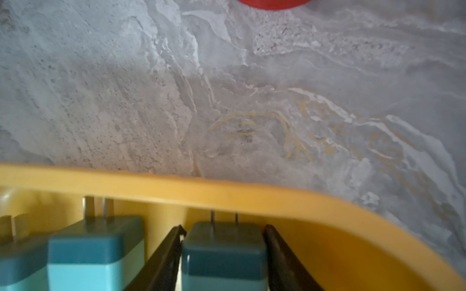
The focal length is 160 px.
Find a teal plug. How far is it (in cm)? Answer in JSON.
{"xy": [224, 251], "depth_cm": 7.3}
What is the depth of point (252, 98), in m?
0.104
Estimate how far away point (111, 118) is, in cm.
11.6
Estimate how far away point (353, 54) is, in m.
0.098
